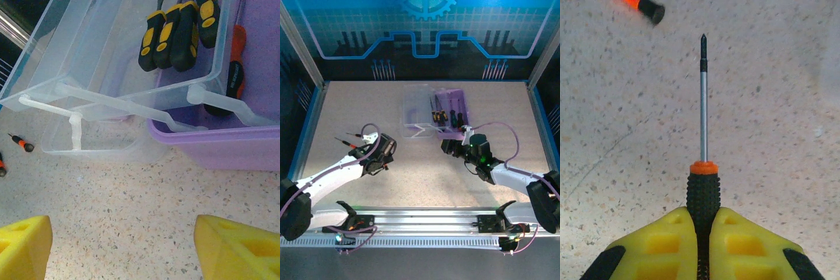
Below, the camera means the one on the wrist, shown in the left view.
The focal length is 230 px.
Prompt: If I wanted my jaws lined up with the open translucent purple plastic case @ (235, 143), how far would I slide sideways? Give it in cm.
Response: 6.4 right

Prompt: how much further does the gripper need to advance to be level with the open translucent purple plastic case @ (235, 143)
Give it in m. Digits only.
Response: 0.048

